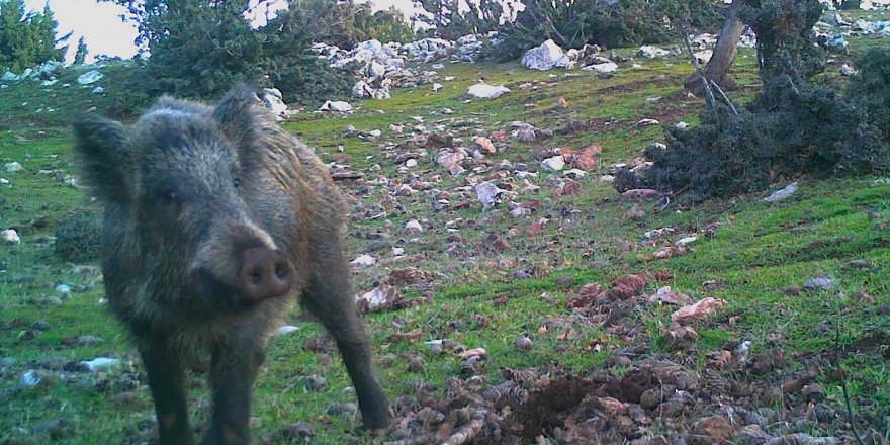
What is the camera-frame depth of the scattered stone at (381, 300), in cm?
692.6
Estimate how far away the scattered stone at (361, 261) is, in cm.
855.5
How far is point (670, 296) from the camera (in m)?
5.801
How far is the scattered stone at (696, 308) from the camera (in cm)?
538.5
